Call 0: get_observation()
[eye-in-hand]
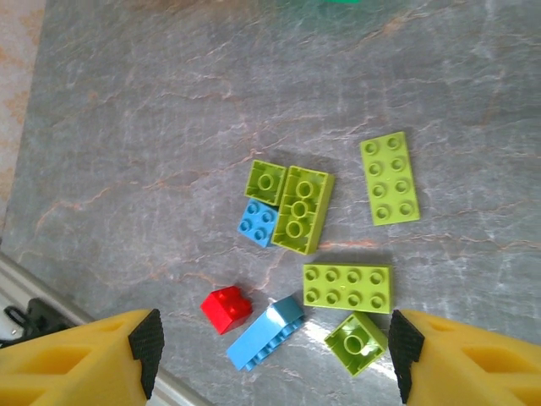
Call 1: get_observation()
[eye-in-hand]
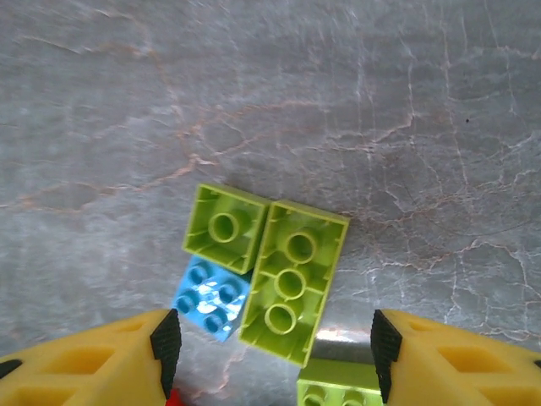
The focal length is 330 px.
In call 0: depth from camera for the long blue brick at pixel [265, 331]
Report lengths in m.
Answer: It's roughly 0.254 m from the lens.
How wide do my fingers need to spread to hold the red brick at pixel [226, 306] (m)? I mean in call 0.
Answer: Approximately 0.037 m.
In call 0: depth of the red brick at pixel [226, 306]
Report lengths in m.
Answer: I'd say 0.279 m.
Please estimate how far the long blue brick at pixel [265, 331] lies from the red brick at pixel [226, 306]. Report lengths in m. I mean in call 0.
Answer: 0.043 m
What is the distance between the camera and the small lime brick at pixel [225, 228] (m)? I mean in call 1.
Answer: 0.150 m or so.
